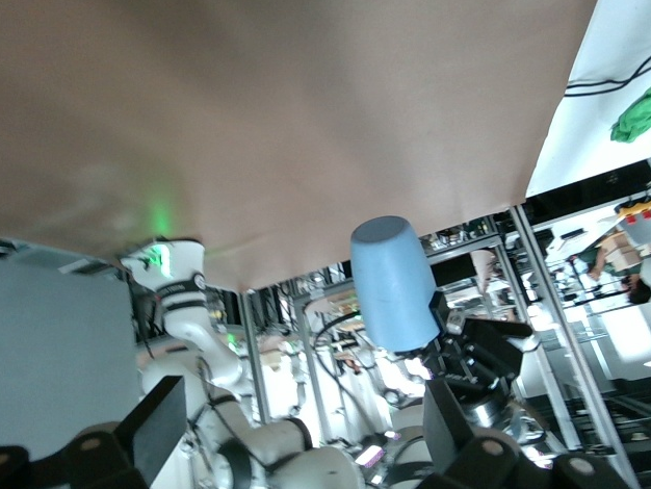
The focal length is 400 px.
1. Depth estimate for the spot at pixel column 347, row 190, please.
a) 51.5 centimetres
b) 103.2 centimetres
b
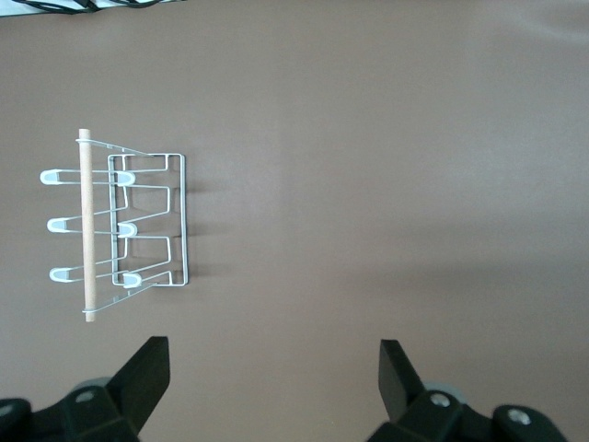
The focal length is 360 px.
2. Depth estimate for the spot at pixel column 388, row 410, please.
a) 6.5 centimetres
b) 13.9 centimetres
b
